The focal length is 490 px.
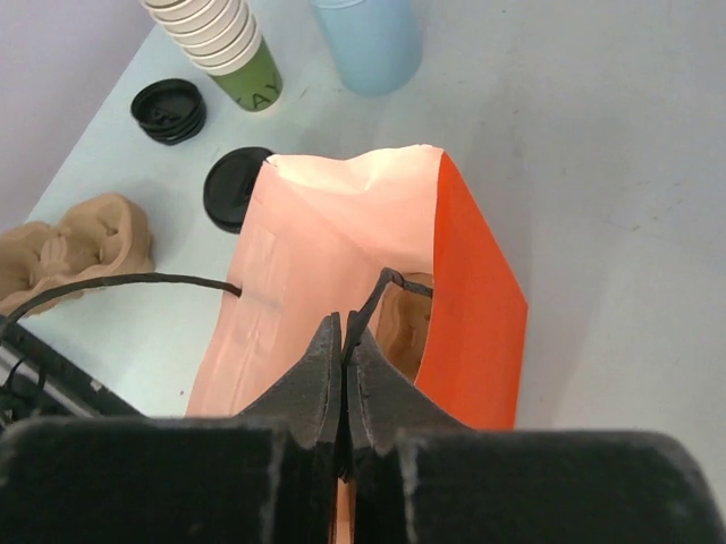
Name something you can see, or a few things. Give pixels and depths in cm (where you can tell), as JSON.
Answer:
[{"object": "loose black lid", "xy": [168, 110], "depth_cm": 64.8}, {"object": "orange paper bag", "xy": [477, 306]}, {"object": "takeout coffee", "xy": [253, 77], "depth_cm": 56.9}]

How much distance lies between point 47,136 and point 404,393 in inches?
33.14

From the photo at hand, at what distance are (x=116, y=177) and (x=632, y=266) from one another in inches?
25.33

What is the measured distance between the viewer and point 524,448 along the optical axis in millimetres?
33

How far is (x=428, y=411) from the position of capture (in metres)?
0.08

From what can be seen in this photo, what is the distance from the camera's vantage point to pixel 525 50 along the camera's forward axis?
0.56 metres

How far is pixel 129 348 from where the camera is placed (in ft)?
1.89

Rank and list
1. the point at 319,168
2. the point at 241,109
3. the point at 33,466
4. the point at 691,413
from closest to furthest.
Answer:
the point at 33,466 < the point at 319,168 < the point at 691,413 < the point at 241,109

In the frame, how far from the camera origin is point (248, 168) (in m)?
0.46

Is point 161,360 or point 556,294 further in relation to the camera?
point 161,360

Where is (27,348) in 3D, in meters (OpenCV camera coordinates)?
(-0.436, 0.099, 0.618)

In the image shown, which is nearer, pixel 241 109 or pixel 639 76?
pixel 639 76

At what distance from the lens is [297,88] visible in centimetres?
63.5

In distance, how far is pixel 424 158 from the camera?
0.24 m

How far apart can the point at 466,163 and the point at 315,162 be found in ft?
1.02

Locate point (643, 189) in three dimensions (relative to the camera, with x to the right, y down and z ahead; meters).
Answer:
(0.272, -0.080, 0.479)

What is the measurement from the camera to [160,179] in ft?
2.12

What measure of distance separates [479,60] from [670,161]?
0.24 meters
